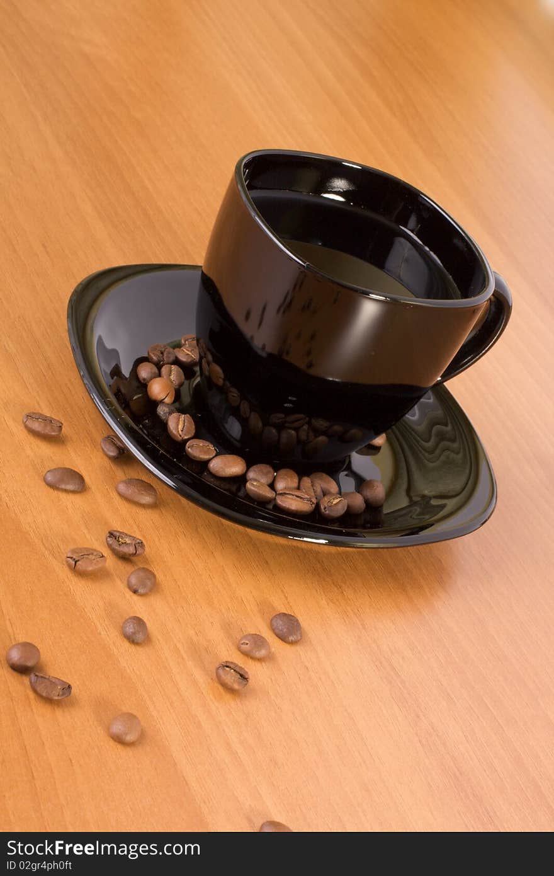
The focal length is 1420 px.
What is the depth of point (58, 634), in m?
0.384
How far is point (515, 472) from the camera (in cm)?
49.2
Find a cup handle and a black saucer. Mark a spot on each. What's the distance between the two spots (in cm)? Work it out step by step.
Cup handle: at (483, 331), depth ~ 43.0 cm
Black saucer: at (407, 461), depth ~ 46.4 cm
Gap in the image plane ~ 4.5 cm
Depth gap = 46.4 - 43.0 = 3.4 cm
Distance = sqrt(gap in the image plane**2 + depth gap**2) = sqrt(4.5**2 + 3.4**2) = 5.6 cm
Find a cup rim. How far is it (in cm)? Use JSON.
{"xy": [352, 285], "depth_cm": 38.5}
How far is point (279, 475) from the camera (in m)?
0.431
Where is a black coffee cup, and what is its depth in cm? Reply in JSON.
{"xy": [333, 305], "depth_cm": 39.0}
